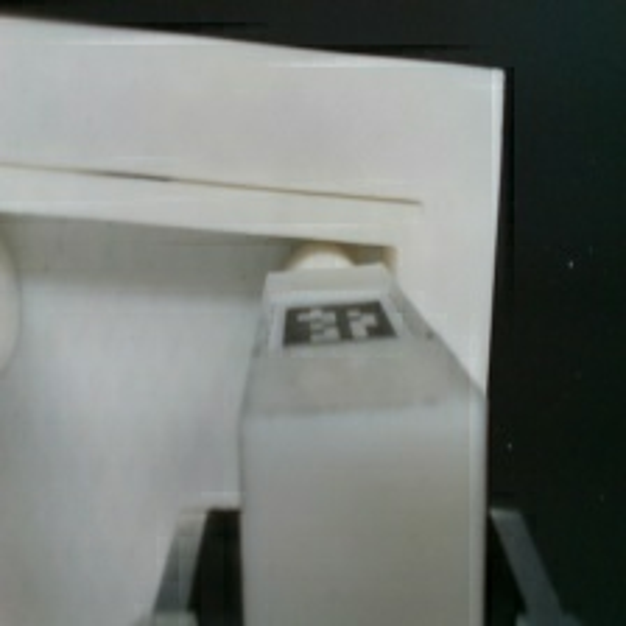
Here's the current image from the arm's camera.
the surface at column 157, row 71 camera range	5 in.
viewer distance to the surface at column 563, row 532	6 in.
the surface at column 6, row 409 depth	6 in.
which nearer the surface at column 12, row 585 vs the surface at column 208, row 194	The surface at column 208, row 194.
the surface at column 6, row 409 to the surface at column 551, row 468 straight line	8 in.
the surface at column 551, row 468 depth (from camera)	6 in.
